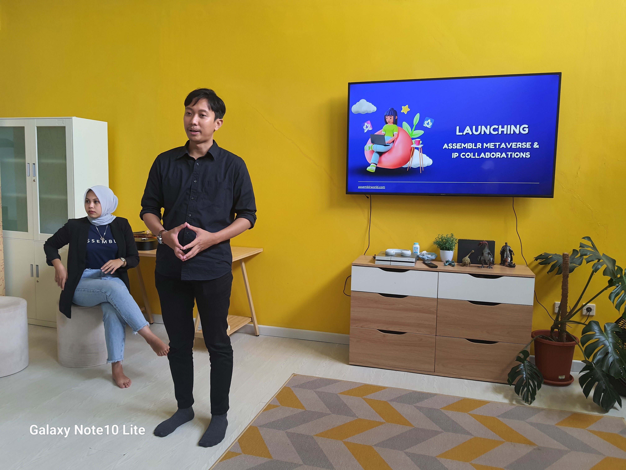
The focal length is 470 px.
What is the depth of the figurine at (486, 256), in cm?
328.1
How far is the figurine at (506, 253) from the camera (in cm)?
330.0
